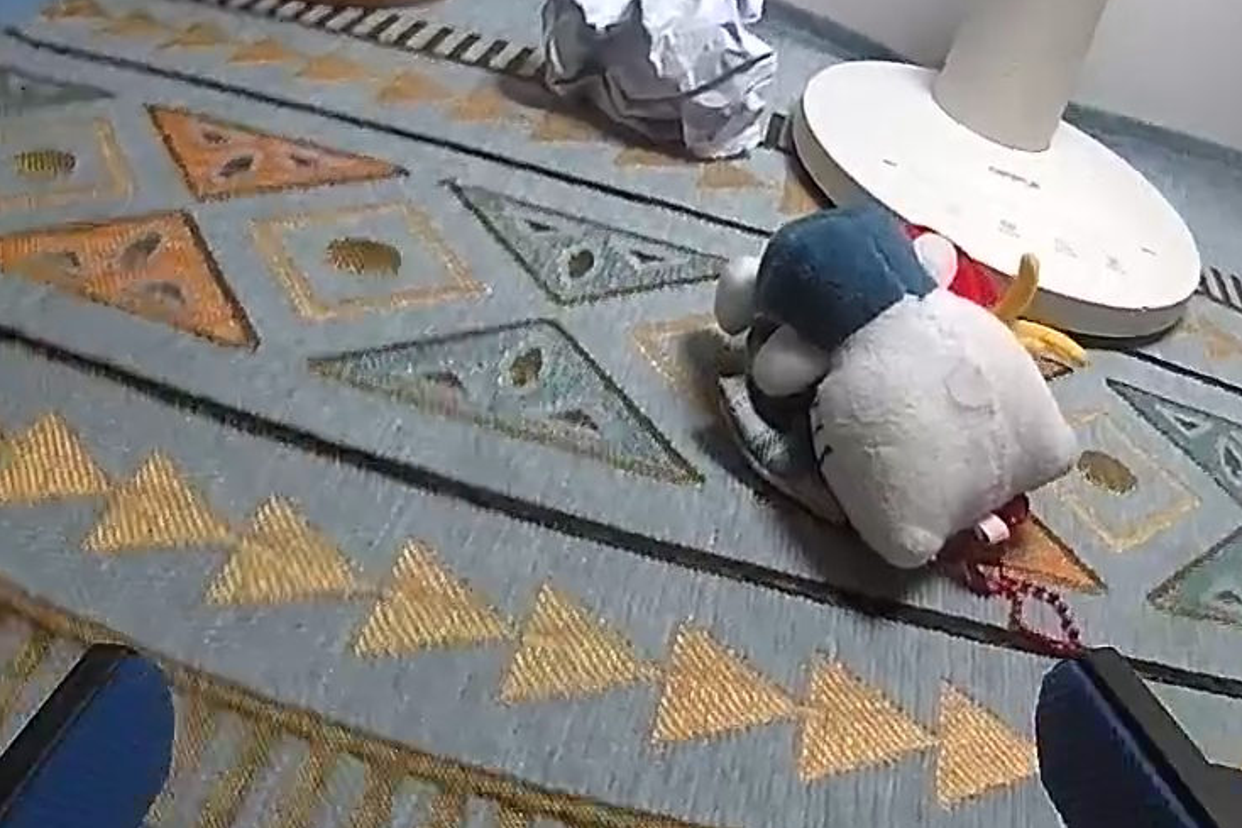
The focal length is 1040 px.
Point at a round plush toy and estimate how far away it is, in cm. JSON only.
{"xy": [931, 419], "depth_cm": 19.3}
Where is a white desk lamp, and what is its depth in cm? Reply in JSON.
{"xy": [968, 151], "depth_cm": 34.8}
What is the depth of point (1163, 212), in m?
0.351
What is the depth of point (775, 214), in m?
0.313
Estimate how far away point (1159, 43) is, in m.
0.395
